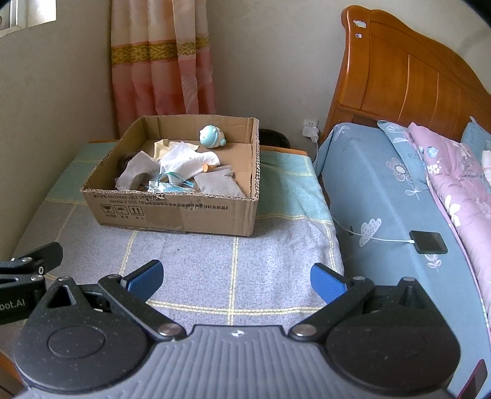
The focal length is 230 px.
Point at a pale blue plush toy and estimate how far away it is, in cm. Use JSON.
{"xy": [212, 136], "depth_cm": 43.5}
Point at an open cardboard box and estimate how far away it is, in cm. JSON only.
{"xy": [172, 214], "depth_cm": 30.1}
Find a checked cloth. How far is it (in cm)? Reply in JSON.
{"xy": [230, 270], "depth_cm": 30.1}
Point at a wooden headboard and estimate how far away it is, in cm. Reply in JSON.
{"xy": [408, 76], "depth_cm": 75.4}
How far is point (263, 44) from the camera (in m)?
0.87
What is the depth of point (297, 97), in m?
1.07
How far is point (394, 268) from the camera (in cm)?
52.7
